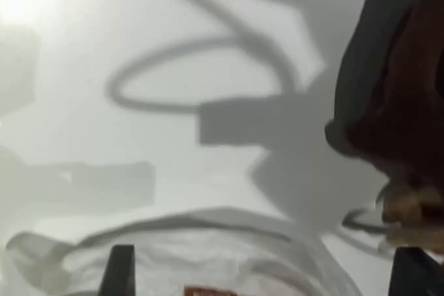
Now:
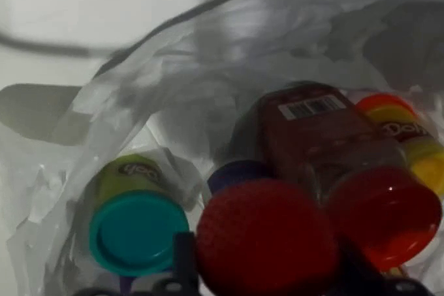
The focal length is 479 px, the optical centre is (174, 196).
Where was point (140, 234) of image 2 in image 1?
out of view
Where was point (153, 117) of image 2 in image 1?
hidden
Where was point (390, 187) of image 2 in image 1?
out of view
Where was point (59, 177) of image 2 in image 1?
out of view
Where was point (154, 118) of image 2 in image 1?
hidden
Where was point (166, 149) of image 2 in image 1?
out of view
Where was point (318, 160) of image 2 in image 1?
out of view
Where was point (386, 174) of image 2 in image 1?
out of view
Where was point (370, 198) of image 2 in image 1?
out of view
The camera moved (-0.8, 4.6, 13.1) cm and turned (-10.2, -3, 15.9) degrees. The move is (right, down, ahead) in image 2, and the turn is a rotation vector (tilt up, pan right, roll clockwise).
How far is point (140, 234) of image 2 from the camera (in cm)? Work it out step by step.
In image 1: out of view, so can't triangulate
Depth ≈ 24.2 cm
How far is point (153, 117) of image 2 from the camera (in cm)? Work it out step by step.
In image 1: hidden, so can't triangulate
Depth ≈ 25.7 cm
